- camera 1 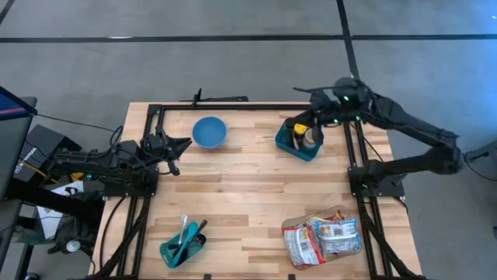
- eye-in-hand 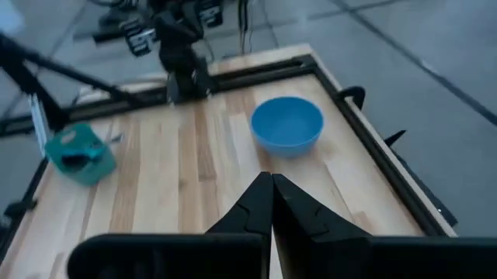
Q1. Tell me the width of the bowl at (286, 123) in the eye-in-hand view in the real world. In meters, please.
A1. 0.148 m

